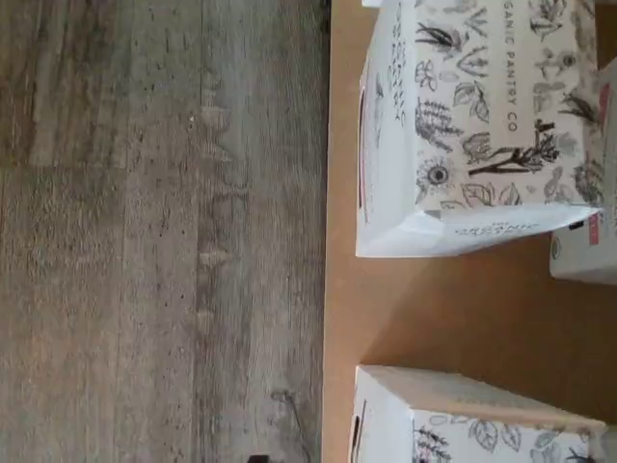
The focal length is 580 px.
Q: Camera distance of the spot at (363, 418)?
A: Approx. 0.299 meters
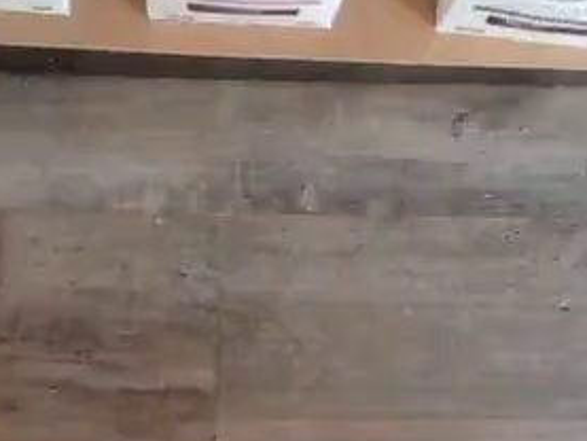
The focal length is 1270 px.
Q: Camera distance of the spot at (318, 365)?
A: Approx. 0.889 meters
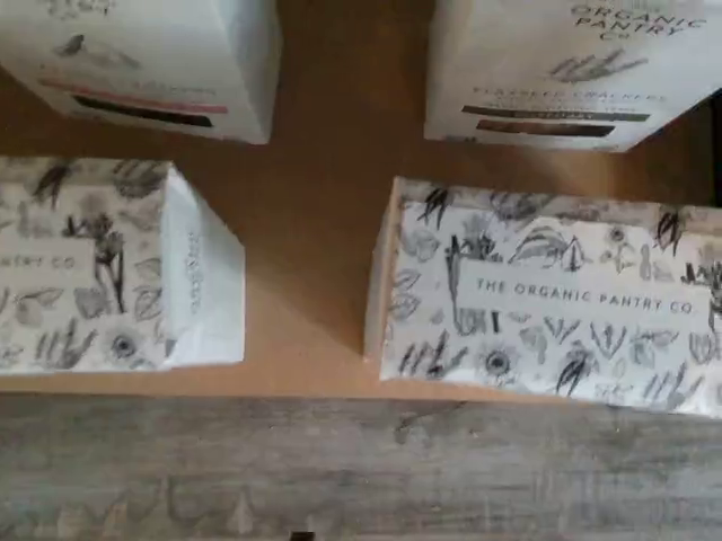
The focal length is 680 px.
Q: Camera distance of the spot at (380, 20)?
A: Approx. 0.409 meters
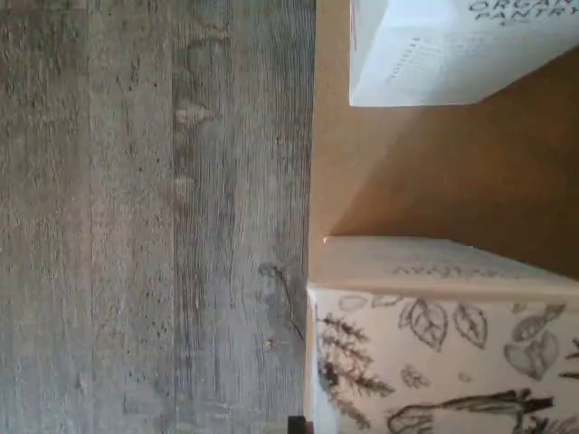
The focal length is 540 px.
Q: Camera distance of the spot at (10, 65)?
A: Approx. 0.360 meters
